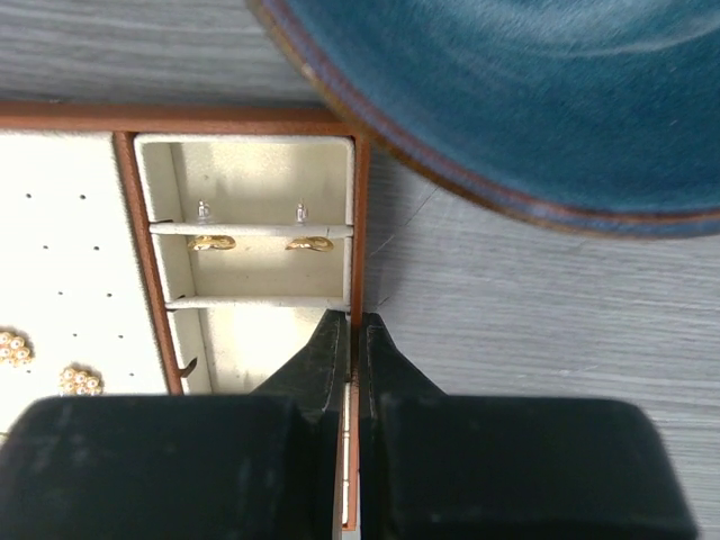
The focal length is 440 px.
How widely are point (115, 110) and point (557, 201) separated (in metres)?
0.107

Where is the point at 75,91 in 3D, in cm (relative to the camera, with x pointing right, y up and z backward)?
(-8.0, 5.0, -12.2)

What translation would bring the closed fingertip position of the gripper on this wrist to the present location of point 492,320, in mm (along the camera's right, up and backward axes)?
(49, 0, -7)

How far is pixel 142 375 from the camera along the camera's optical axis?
0.473 ft

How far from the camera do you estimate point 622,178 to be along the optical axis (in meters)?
0.074

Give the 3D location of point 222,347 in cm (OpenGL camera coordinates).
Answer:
(-4.9, -2.7, -15.4)

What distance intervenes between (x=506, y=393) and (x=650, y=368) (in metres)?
0.055

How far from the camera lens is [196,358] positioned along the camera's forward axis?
0.150 m

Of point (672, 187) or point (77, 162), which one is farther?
point (77, 162)

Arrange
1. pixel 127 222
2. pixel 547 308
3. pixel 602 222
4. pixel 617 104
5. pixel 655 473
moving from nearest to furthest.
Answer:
pixel 655 473 < pixel 602 222 < pixel 617 104 < pixel 127 222 < pixel 547 308

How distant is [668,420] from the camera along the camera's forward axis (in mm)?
180

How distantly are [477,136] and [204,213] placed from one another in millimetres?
87

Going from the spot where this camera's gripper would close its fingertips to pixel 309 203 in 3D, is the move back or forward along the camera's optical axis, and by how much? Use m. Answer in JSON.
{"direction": "back", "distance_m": 0.022}

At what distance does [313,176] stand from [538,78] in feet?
0.204

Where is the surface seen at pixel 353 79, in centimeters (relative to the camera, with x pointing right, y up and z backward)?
(-0.1, 2.6, -5.9)

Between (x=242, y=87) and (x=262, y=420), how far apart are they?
110 millimetres

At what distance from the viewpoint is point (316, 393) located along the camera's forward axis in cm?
8.0

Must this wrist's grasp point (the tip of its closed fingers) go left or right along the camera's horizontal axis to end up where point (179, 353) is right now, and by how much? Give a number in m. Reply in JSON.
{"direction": "left", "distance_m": 0.056}

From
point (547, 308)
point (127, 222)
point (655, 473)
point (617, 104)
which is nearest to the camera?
point (655, 473)

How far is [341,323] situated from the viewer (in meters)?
0.129

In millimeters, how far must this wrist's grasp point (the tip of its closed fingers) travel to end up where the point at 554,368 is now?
80

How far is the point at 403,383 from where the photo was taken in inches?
3.37

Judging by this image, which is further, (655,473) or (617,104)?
(617,104)

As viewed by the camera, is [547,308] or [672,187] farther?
[547,308]

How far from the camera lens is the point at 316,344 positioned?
0.110 meters

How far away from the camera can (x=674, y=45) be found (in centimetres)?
9.9

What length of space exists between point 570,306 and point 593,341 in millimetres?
19
